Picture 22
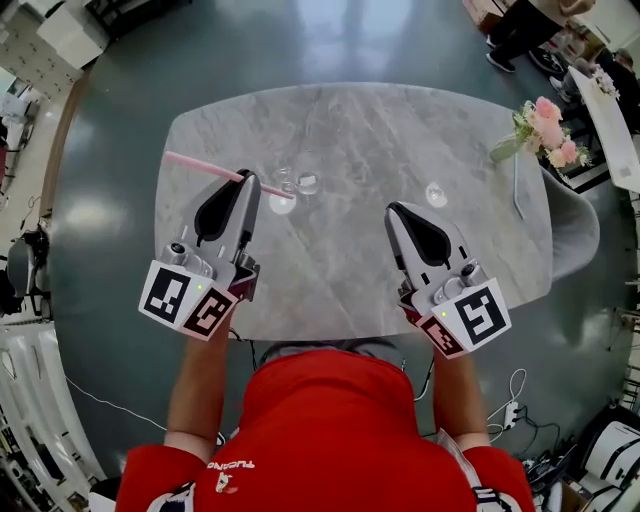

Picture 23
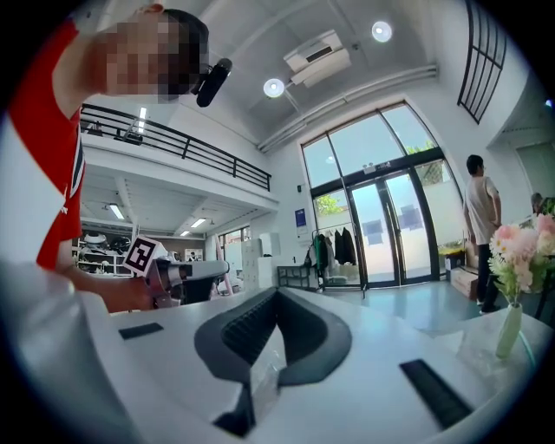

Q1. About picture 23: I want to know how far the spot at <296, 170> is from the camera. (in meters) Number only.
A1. 3.68

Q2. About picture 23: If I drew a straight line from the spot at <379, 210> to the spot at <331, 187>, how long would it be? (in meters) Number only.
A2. 1.29

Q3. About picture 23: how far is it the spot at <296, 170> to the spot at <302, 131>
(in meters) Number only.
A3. 1.44

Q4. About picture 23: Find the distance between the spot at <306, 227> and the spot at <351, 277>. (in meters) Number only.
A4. 1.66

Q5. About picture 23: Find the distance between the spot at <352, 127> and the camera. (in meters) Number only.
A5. 3.05

